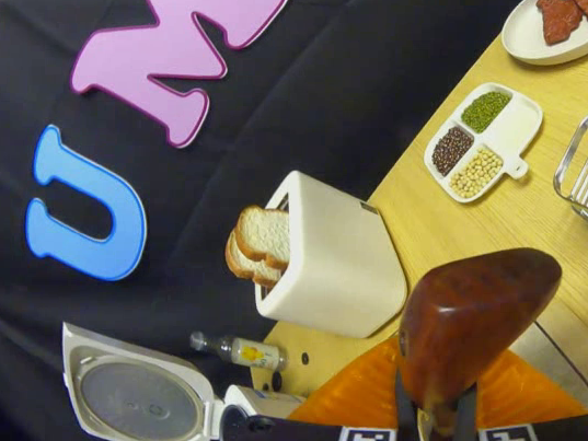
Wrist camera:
Operator: What's the distance to the point at column 267, row 244 from the camera position?
Robot: around 39.5 centimetres
Operator: From the camera's viewpoint, is the point at column 580, row 107 closer in than the point at column 222, row 140?
Robot: yes
Operator: distance from camera to the point at column 200, row 84?
Robot: around 54.8 centimetres
Operator: The point at column 197, row 0 — depth?
Robot: around 47.0 centimetres
Operator: What distance separates the point at column 434, row 299 from the camera?
Robot: around 7.3 centimetres
Operator: does the point at column 207, row 138 exceed 90 centimetres in distance from the camera
Robot: no
